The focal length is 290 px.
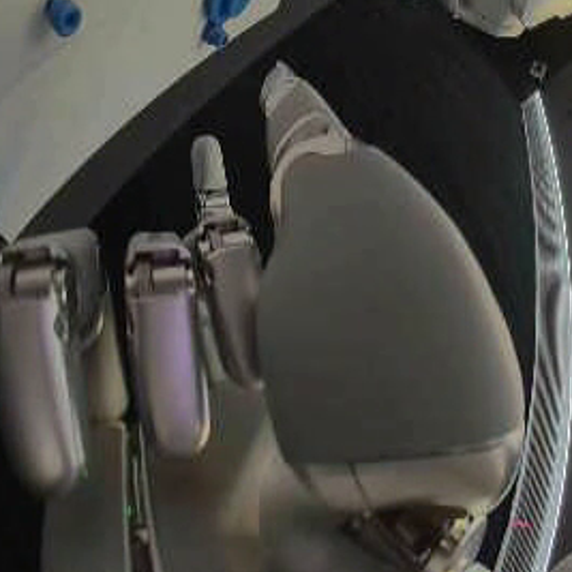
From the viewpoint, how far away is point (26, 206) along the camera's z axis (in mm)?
162

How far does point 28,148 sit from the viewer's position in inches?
5.17

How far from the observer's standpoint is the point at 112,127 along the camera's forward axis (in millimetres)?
203

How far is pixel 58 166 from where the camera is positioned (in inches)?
6.72

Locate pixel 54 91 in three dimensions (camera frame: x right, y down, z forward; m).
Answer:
(-0.139, -0.084, 0.121)

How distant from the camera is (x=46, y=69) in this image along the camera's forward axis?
104 mm

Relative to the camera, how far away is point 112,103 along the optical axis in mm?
183

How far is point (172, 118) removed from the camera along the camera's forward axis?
0.31 meters

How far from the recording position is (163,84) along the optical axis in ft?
0.76

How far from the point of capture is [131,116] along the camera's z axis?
22.1 cm
